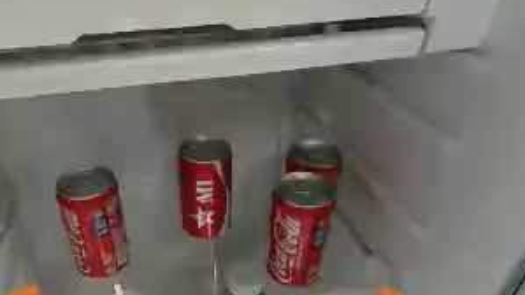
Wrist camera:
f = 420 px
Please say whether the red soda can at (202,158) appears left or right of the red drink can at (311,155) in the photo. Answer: left
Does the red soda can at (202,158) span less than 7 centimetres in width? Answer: yes
